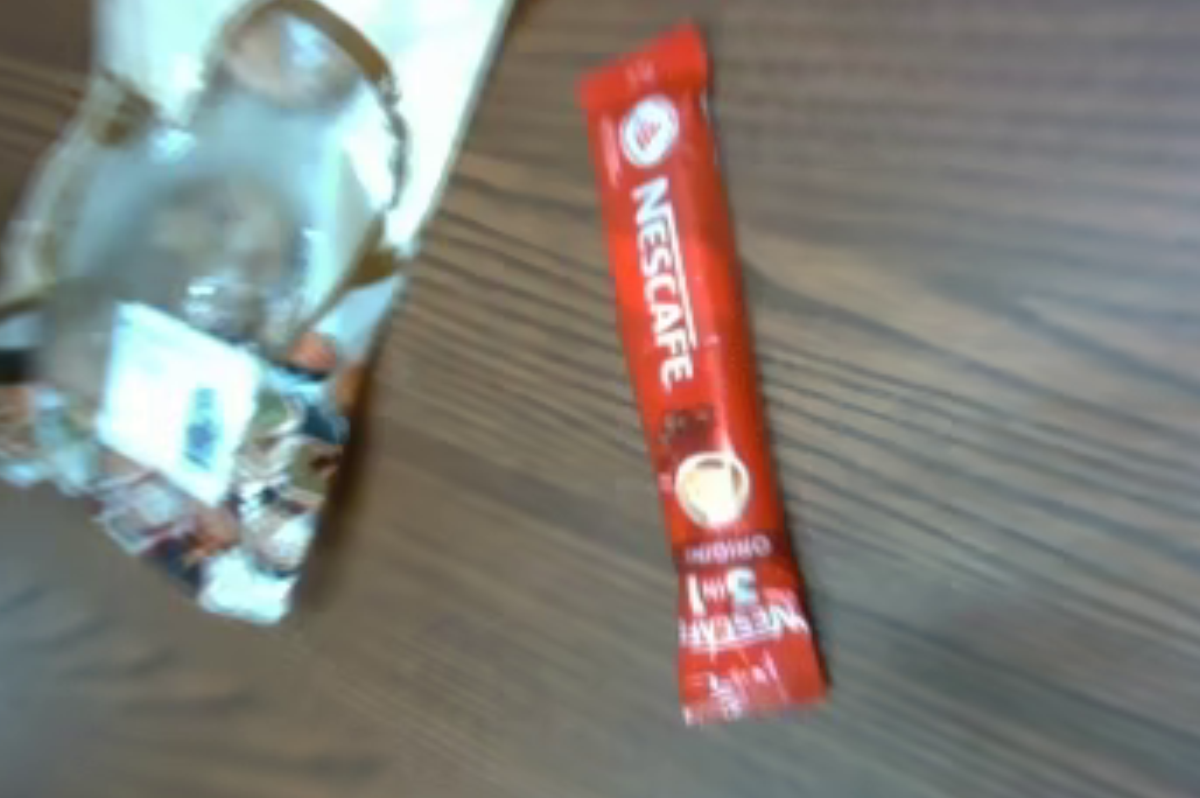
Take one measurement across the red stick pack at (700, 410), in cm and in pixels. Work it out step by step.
Real size ≈ 15.6 cm
Edges: (633, 57), (758, 713)
Size in pixels = sqrt((758 - 633)^2 + (713 - 57)^2) = 668 px
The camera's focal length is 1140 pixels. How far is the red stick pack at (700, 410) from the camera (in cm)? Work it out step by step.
Distance from the camera = focal length * real size / size in pixels = 1140 * 15.6 / 668 = 26.6 cm
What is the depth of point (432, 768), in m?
0.312
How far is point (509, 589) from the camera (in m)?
0.297
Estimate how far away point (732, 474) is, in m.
0.254
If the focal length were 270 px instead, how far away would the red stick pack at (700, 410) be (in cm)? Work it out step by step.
Distance from the camera = focal length * real size / size in pixels = 270 * 15.6 / 668 = 6.3 cm
